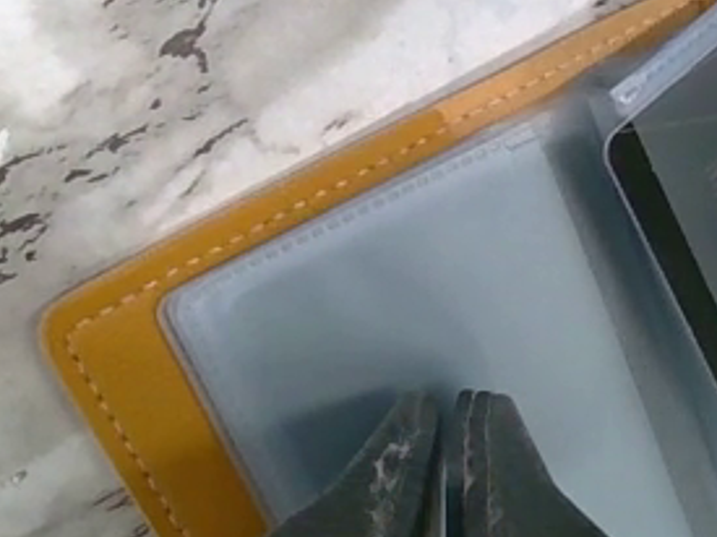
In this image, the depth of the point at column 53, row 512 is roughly 15 cm.
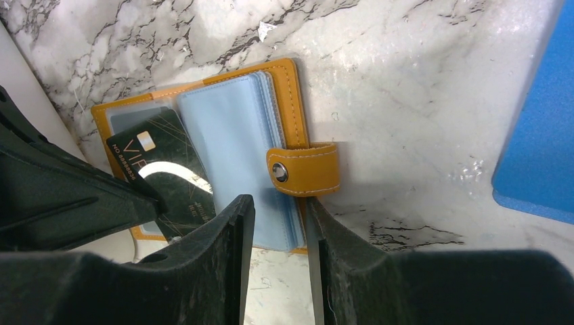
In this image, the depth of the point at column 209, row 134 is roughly 16 cm.
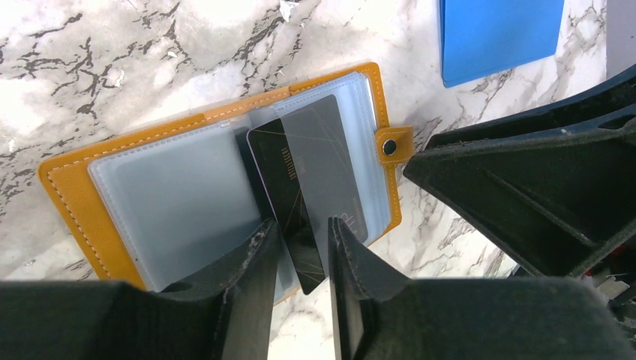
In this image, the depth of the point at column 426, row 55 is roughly 21 cm.
